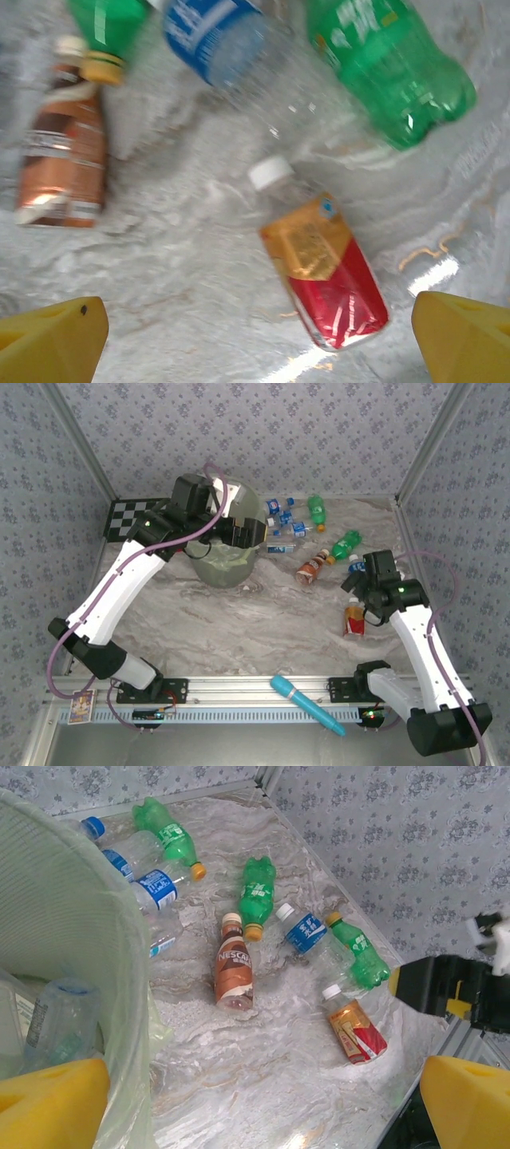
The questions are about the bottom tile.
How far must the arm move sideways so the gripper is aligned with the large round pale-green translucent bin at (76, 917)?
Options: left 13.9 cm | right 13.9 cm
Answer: left 13.9 cm
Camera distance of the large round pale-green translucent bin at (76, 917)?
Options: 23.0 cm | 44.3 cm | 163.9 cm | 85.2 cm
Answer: 23.0 cm
